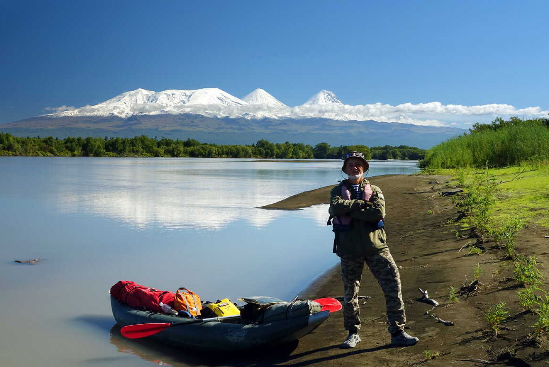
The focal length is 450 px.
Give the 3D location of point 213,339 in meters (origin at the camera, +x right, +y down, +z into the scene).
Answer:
(-0.87, 2.22, 6.43)

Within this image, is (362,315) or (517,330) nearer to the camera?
(517,330)

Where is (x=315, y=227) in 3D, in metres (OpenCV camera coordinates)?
(1.77, 1.88, 19.18)

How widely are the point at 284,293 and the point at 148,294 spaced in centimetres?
358

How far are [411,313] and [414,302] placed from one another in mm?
497

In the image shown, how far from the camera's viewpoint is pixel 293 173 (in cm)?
6296

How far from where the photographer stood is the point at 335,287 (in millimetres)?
9742

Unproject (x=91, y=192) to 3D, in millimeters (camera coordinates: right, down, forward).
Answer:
(-13678, 693, 33526)

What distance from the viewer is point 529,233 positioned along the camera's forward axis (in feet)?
30.3

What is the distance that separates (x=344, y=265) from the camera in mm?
5515

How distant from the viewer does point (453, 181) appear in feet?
82.6

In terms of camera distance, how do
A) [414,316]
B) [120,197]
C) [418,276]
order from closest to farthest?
[414,316] → [418,276] → [120,197]

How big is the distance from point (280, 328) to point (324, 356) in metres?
0.68

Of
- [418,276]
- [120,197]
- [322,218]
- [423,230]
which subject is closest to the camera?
[418,276]

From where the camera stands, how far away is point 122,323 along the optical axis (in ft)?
25.4

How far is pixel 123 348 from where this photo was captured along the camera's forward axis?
292 inches

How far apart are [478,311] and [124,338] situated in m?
5.66

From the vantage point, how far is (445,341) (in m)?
5.38

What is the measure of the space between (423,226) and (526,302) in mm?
8741

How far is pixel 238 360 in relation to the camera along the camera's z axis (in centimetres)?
635

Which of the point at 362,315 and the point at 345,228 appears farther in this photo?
the point at 362,315

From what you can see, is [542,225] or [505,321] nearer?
[505,321]

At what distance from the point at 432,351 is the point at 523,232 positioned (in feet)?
17.7
